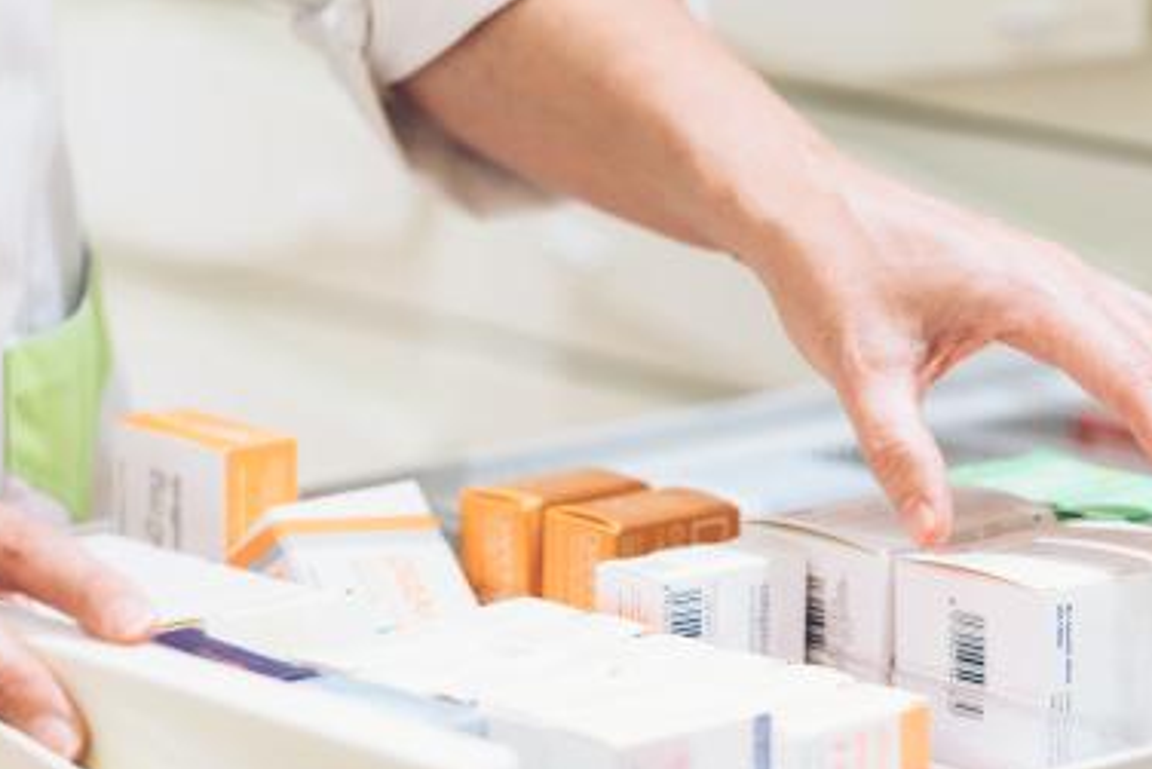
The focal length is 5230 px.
How far into the scene is the orange medicine box located at (626, 534), counting from the camera? Tell me briefly.
It's 1.63m away.
